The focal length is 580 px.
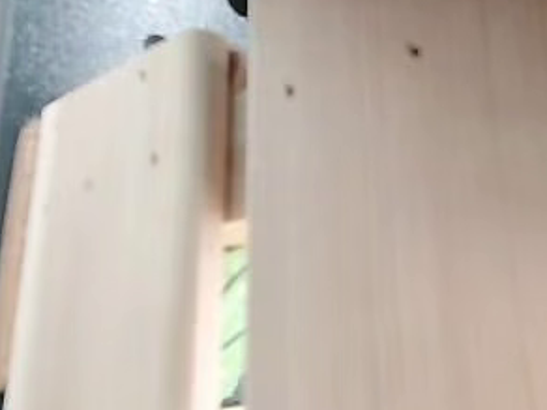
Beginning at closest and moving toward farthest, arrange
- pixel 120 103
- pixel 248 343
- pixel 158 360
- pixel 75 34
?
1. pixel 248 343
2. pixel 158 360
3. pixel 120 103
4. pixel 75 34

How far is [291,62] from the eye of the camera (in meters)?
0.106

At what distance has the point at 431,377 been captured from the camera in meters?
0.073

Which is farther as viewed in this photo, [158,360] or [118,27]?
[118,27]

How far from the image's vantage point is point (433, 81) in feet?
0.269

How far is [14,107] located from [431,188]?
0.158 m

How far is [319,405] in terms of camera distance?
8.6 centimetres

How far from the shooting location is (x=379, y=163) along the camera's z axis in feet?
0.284

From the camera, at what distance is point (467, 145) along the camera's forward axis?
7.6cm

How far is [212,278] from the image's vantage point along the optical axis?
0.122 m

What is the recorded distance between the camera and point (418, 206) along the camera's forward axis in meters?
0.080

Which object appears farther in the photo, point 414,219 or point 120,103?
point 120,103

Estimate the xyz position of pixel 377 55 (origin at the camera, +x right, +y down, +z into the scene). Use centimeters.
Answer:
(1.6, -2.4, 9.1)

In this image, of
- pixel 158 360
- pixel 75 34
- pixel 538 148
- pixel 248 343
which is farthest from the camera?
pixel 75 34

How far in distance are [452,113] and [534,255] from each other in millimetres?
24

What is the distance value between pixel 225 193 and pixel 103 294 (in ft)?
0.121

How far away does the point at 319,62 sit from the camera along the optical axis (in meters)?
0.101

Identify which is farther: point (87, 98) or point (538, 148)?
point (87, 98)

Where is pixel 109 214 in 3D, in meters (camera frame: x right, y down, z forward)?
(-0.036, 0.002, 0.146)

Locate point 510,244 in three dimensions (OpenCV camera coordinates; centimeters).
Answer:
(2.9, 0.5, 6.8)

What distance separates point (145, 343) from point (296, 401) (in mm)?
46

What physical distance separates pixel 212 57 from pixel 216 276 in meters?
0.050

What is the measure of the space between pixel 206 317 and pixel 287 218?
0.105ft
